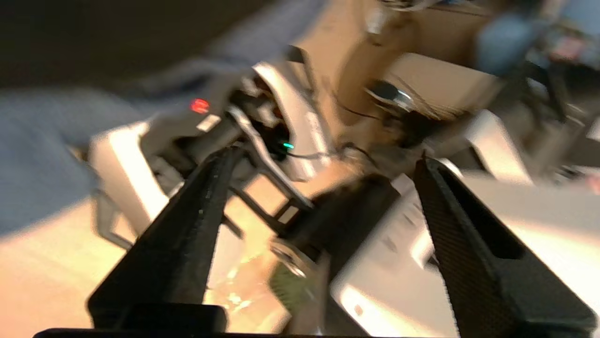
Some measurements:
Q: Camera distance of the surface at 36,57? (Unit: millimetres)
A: The surface at 36,57 sits about 145 millimetres away.
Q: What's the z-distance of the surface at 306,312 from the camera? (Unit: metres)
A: The camera is 0.284 metres from the surface at 306,312.
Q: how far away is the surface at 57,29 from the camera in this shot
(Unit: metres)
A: It's roughly 0.148 metres from the lens.
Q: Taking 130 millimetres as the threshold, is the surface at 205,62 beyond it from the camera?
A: Yes
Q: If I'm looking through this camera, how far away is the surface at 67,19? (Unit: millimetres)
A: That's 149 millimetres.
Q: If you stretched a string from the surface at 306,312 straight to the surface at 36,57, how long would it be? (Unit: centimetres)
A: About 26.5 centimetres apart.
